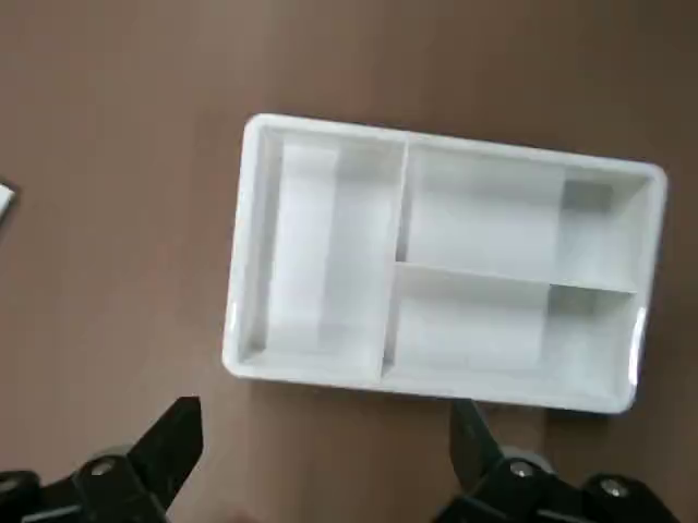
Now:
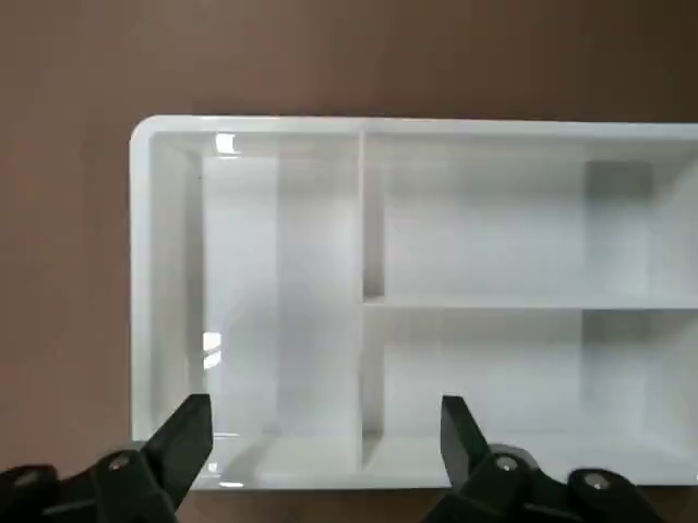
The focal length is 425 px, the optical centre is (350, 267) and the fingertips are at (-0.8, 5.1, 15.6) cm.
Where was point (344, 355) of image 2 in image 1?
[374, 300]
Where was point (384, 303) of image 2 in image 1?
[409, 264]
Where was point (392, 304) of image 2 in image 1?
[414, 265]
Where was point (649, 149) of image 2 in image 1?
[612, 177]
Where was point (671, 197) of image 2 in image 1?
[621, 213]
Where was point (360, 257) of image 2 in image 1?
[396, 230]
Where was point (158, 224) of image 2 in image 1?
[254, 191]
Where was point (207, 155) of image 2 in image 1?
[287, 143]
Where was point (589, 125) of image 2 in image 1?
[568, 156]
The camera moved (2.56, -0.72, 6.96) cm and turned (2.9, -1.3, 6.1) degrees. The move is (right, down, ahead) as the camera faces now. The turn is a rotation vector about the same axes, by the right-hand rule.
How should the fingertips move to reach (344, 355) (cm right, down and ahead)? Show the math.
Match in image 1: (374, 300)
Lens distortion: small
Corrected for the turn = (374, 300) rotated by (-2.9, 1.3, -6.1) degrees = (388, 318)
Parallax in x = 388 - 344 = 44 px
Pixels from centre = 388 - 350 = 38 px
Depth = (focal length * move right - pixels from centre * move ahead) / parallax = (425 * 2.56 - 38 * 6.96) / 44 = (1088 - 264.48) / 44 = 823.52 / 44 = 18.7 cm
Right of the camera = (x - centre x) * depth / focal length = (344 - 350) * 18.7 / 425 = -0.3 cm
Down from the camera = (y - centre y) * depth / focal length = (355 - 267) * 18.7 / 425 = 3.9 cm
From the fingertips = (right, down, depth) - fingertips = (-0.3, 3.9, 18.7) - (-0.8, 5.1, 15.6) = (0.5, -1.2, 3.1) cm
If I closed now, would that point be between the fingertips? no
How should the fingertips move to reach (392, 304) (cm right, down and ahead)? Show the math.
Match in image 1: (414, 265)
Lens distortion: small
Corrected for the turn = (414, 265) rotated by (-2.9, 1.3, -6.1) degrees = (424, 279)
Parallax in x = 424 - 392 = 32 px
Pixels from centre = 424 - 350 = 74 px
Depth = (focal length * move right - pixels from centre * move ahead) / parallax = (425 * 2.56 - 74 * 6.96) / 32 = (1088 - 515.04) / 32 = 572.96 / 32 = 17.9 cm
Right of the camera = (x - centre x) * depth / focal length = (392 - 350) * 17.9 / 425 = 1.8 cm
Down from the camera = (y - centre y) * depth / focal length = (304 - 267) * 17.9 / 425 = 1.6 cm
From the fingertips = (right, down, depth) - fingertips = (1.8, 1.6, 17.9) - (-0.8, 5.1, 15.6) = (2.6, -3.5, 2.3) cm
If I closed now, would that point be between the fingertips? no
